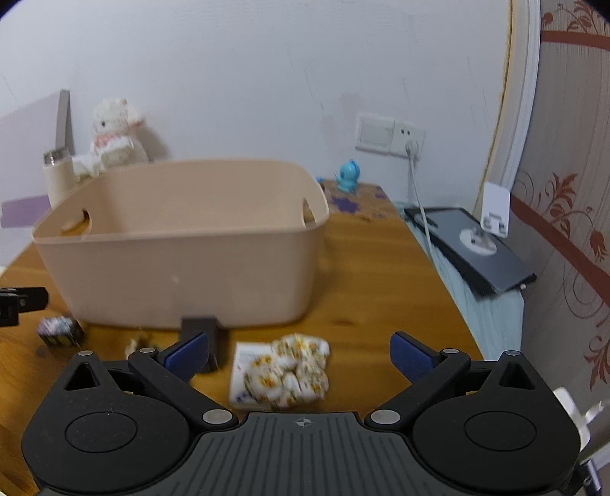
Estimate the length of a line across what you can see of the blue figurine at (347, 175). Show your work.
Physical size ≈ 7.3 cm
Opposite edges: (343, 192), (351, 160)
Size in the image = √((351 − 343)² + (192 − 160)²) = 33 px
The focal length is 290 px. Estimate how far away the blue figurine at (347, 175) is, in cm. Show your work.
Distance = focal length × physical size / size in the image = 290 × 7.3 / 33 = 64.2 cm
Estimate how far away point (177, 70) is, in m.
0.489
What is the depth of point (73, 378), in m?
0.060
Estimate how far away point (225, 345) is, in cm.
25.5
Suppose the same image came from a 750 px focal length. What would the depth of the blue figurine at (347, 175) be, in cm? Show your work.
Distance = focal length × physical size / size in the image = 750 × 7.3 / 33 = 165.9 cm
